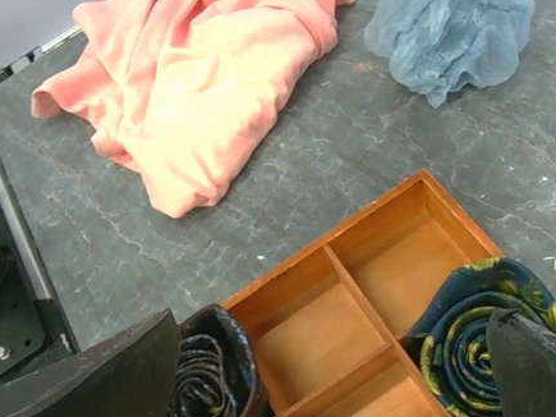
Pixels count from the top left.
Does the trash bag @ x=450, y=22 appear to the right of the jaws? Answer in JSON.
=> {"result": true}
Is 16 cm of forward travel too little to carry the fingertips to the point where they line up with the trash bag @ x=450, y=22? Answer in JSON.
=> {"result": true}
